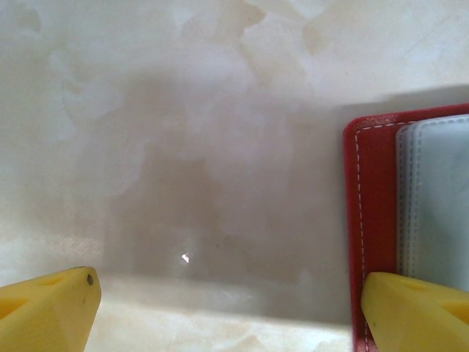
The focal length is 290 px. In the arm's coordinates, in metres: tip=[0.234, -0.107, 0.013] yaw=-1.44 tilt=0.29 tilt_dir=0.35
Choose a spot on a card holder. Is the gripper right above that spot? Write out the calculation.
Card holder: pixel (432, 147)
Spot straight below the gripper: (233, 275)
Gap right in the image ≈ 0.055 m
Gap up in the image ≈ 0.044 m
Image right, in the arm's axes = (cos(yaw), sin(yaw)) = (cos(-1.44), sin(-1.44)) = (0.130, -0.991)
Image up, in the arm's axes = (-sin(yaw), cos(yaw)) = (0.991, 0.130)
Move = gap right · image right + gap up · image up = 0.055 · (0.130, -0.991) + 0.044 · (0.991, 0.130) = (0.051, -0.049) m
Goal = tip + move = (0.234, -0.107) + (0.051, -0.049) = (0.285, -0.156) m
Length of the move = √(0.051² + (-0.049)²) = 0.071 m
Lined up (within 0.02 m)? 0.071 ≥ 0.02, so no
